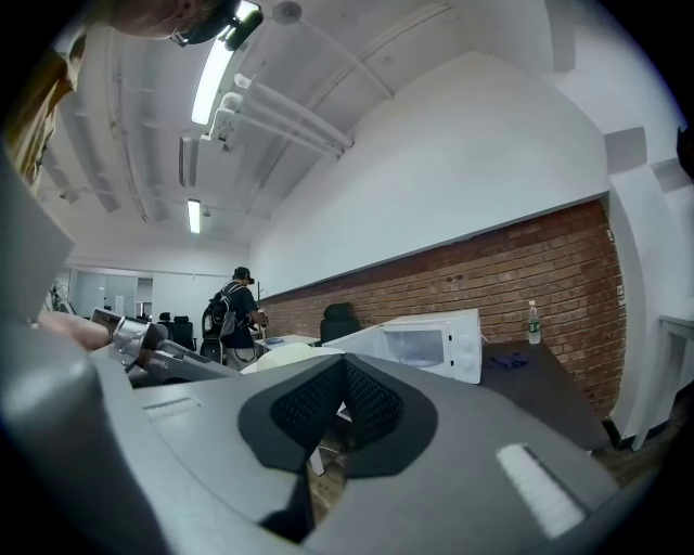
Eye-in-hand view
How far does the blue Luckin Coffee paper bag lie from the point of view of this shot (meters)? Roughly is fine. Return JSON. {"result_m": null}
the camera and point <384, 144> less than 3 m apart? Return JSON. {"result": true}
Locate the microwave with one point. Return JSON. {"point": [428, 343]}
